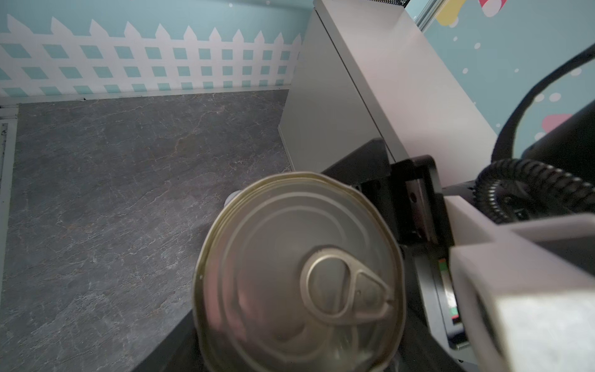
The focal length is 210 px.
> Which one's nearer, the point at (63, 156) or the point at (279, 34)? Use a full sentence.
When the point at (63, 156) and the point at (279, 34) are compared by distance to the camera, the closer is the point at (63, 156).
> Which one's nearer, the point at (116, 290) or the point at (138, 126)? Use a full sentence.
When the point at (116, 290) and the point at (138, 126) are compared by distance to the camera, the closer is the point at (116, 290).
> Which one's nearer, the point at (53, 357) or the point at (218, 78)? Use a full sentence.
When the point at (53, 357) and the point at (218, 78) are compared by distance to the camera, the closer is the point at (53, 357).
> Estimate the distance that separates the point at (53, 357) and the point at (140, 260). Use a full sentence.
The distance separating the point at (53, 357) and the point at (140, 260) is roughly 0.160 m.
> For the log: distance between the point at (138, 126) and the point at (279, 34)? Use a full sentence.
Going straight from the point at (138, 126) to the point at (279, 34) covers 0.448 m.
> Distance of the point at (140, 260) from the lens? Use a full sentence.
The scene depth at the point at (140, 260) is 0.432 m.
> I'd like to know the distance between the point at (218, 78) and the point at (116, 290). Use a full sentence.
A straight line from the point at (218, 78) to the point at (116, 290) would be 0.563 m long.
